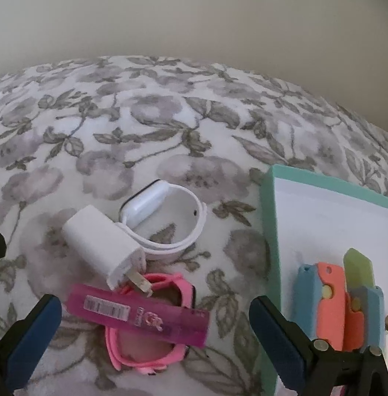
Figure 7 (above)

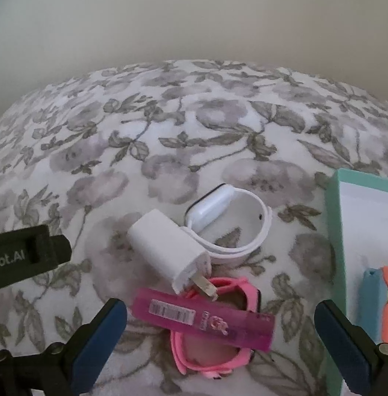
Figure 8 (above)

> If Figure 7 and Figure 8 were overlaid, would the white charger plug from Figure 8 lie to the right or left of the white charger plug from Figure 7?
Right
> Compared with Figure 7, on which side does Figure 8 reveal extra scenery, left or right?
Left
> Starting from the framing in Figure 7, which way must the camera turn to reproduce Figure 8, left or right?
Left
